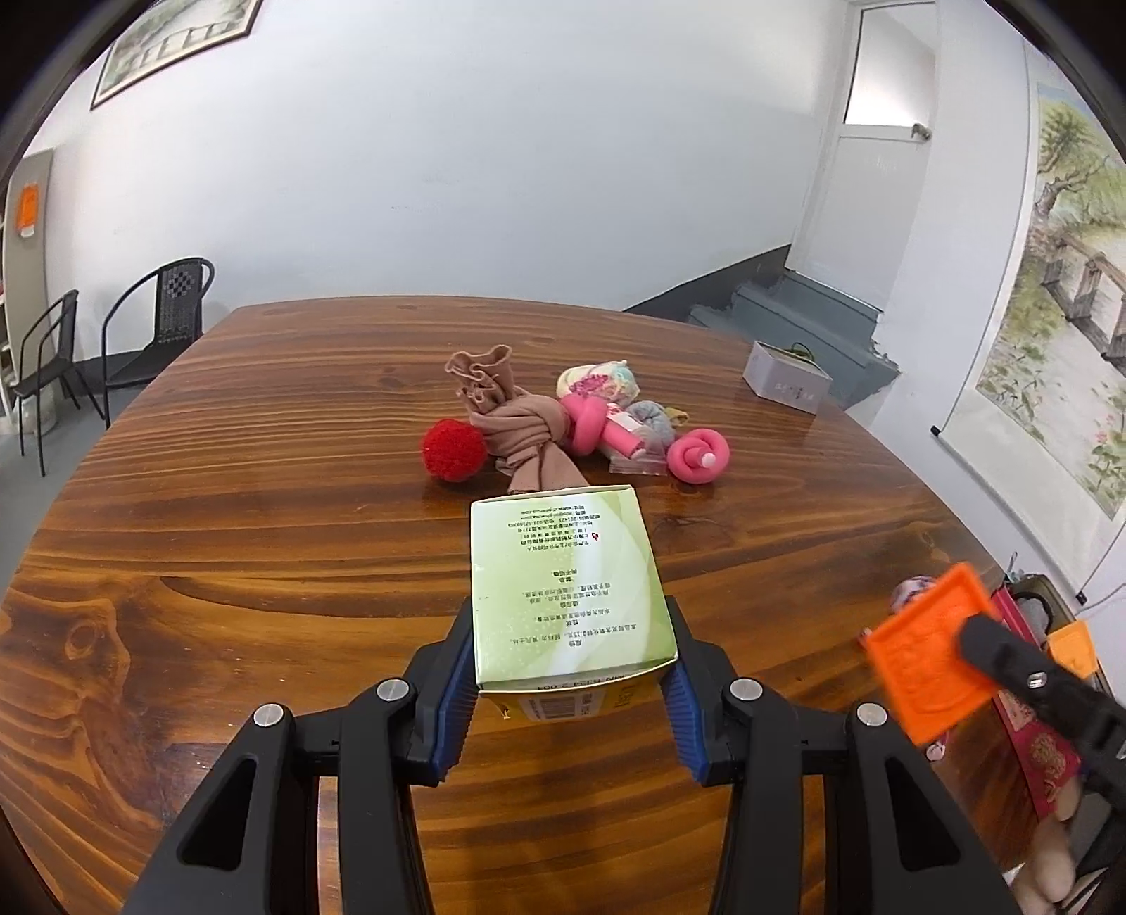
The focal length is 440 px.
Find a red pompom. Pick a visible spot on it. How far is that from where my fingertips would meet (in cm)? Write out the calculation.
Where the fingertips would meet: pixel (569, 608), depth ~ 13.1 cm
Red pompom: pixel (454, 449), depth ~ 25.4 cm
Ahead = object depth - fingertip depth = 25.4 - 13.1 = 12.3 cm
Right of the fingertips ~ -6.9 cm
Down from the fingertips ~ -6.2 cm
Straight-line distance = sqrt(ahead**2 + right**2 + down**2) = sqrt(12.3**2 + (-6.9)**2 + (-6.2)**2) = 15.4 cm
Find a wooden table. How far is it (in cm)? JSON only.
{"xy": [247, 493], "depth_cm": 22.5}
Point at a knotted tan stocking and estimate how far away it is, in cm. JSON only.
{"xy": [518, 423], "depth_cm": 27.1}
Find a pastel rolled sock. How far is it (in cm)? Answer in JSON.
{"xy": [599, 381], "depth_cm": 34.5}
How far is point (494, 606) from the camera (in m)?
0.09
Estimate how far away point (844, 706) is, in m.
0.18
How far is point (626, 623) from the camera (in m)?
0.09
